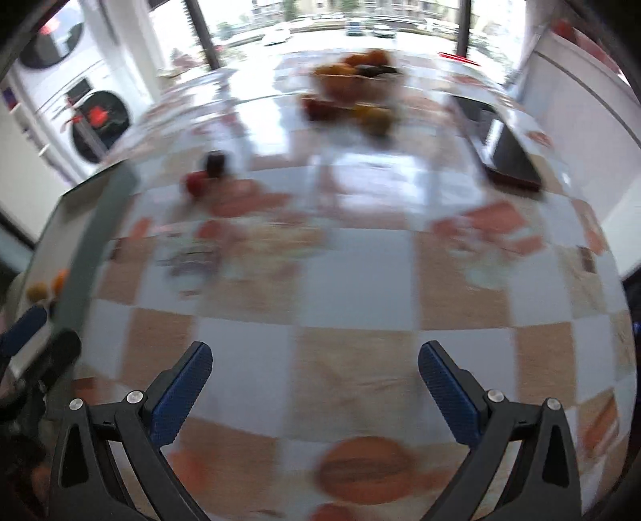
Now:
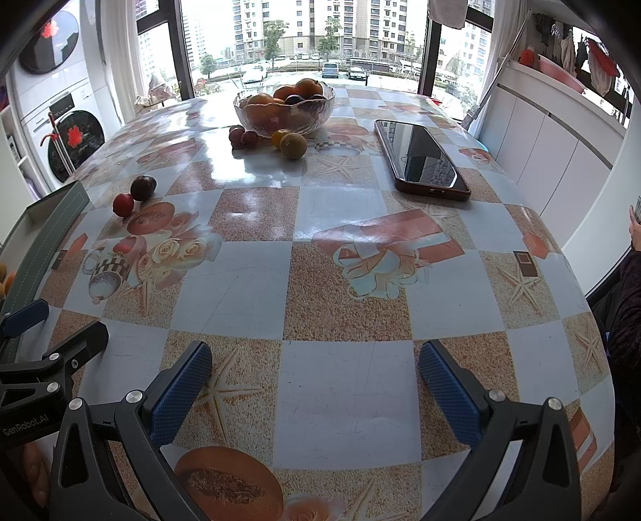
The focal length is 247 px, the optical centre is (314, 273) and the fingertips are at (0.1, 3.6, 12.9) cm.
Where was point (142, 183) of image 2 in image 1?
[218, 158]
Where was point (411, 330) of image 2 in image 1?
[513, 318]
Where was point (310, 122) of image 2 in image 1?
[386, 94]
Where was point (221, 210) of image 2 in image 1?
[323, 191]
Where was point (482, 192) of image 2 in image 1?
[550, 183]
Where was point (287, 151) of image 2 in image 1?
[375, 127]
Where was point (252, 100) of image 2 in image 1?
[323, 70]
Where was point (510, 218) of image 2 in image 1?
[574, 212]
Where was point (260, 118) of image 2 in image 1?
[335, 88]
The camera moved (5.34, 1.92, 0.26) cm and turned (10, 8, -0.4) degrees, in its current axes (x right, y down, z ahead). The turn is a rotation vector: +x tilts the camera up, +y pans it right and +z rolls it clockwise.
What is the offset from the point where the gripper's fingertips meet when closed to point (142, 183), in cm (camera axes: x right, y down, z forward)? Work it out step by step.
Match in image 1: (218, 158)
Lens distortion: too large to triangulate
Depth by eye ≈ 18.2 cm
Right of the camera ≈ -16.4 cm
Down from the camera ≈ -8.6 cm
Offset = (right, down, depth) − fingertips = (-16.4, -8.6, 18.2) − (0.1, 3.6, 12.9) = (-16.5, -12.2, 5.3) cm
Between the fingers? no
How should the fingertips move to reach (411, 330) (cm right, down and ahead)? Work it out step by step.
Match in image 1: (513, 318)
Lens distortion: too large to triangulate
Depth by eye ≈ 11.9 cm
Right of the camera ≈ 5.1 cm
Down from the camera ≈ 2.9 cm
Offset = (right, down, depth) − fingertips = (5.1, 2.9, 11.9) − (0.1, 3.6, 12.9) = (5.0, -0.7, -1.0) cm
Between the fingers? maybe
